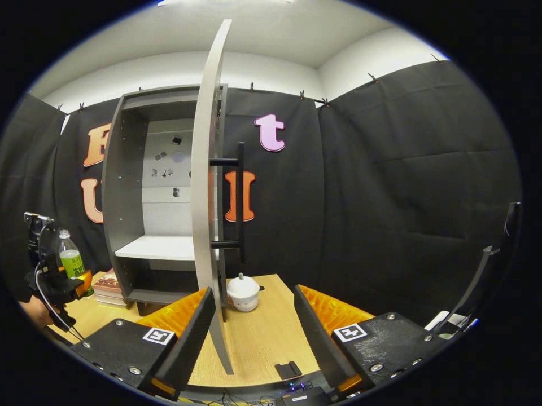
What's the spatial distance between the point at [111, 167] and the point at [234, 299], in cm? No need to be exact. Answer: ~64cm.
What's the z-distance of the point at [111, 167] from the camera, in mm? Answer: ~371mm.
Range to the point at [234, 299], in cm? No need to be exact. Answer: ~54cm.
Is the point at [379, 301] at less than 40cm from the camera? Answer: No.
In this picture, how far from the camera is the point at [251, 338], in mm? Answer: ~410mm.
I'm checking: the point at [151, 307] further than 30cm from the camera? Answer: Yes.
